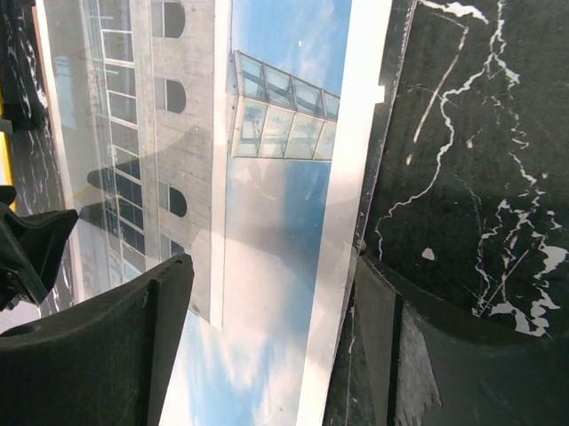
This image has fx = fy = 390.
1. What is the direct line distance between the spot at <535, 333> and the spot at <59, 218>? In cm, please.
approx. 32.6 centimetres
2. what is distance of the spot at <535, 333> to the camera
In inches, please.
approx. 4.5 inches
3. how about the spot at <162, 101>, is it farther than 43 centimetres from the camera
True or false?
false
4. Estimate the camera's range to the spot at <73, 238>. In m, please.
approx. 0.372 metres
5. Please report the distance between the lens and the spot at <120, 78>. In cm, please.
approx. 24.1 centimetres
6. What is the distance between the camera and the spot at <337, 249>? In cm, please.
approx. 15.6 centimetres
